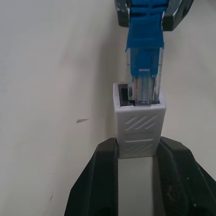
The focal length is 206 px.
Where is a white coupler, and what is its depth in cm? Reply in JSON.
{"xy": [139, 124], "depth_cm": 8.4}
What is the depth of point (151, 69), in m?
0.074
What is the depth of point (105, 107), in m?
0.125
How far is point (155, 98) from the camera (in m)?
0.080
